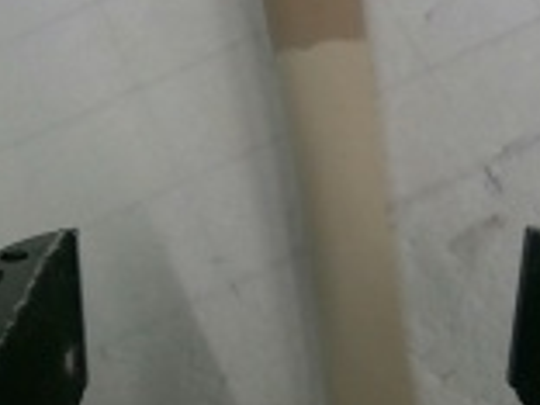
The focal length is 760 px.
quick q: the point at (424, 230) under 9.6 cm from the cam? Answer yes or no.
No

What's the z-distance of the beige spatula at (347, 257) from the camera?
About 12.4 cm

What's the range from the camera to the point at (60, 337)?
About 8.8 cm

